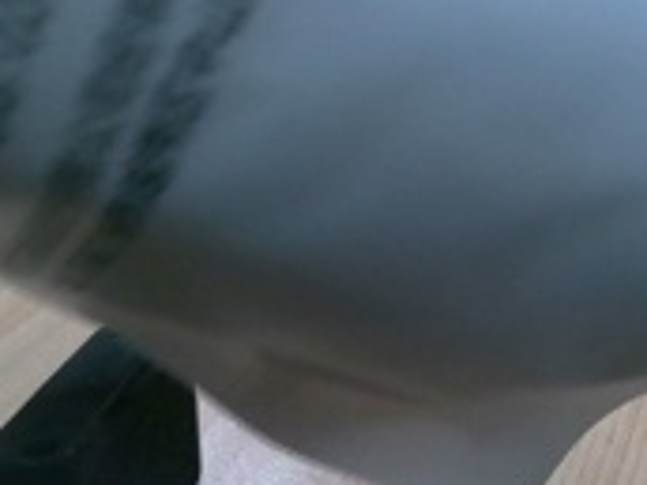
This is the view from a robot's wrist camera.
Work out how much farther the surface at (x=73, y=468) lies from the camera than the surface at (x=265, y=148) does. about 2.5 cm
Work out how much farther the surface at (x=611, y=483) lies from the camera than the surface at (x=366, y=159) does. about 11.3 cm
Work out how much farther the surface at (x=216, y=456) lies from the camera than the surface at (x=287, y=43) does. about 12.0 cm
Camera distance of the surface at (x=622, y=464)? about 16.0 cm
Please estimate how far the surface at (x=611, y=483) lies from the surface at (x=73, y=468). about 12.2 cm
